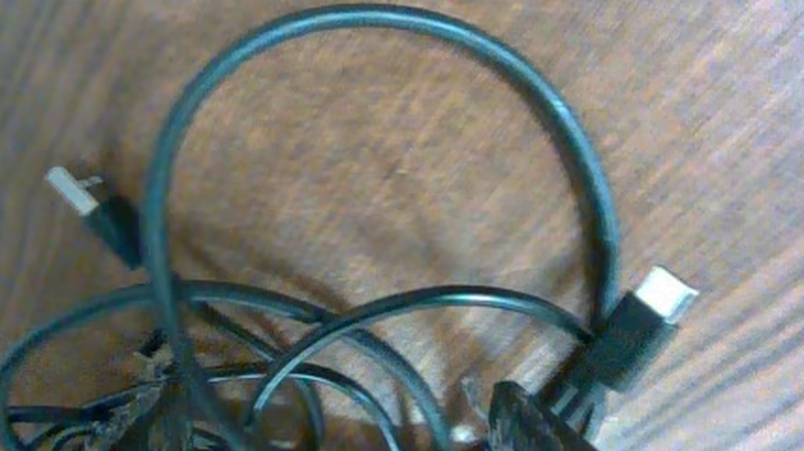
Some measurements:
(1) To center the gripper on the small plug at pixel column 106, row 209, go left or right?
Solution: left
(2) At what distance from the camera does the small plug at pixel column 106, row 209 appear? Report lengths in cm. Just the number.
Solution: 14.3
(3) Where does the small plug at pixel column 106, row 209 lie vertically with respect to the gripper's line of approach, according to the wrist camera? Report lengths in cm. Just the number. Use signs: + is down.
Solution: -0.7
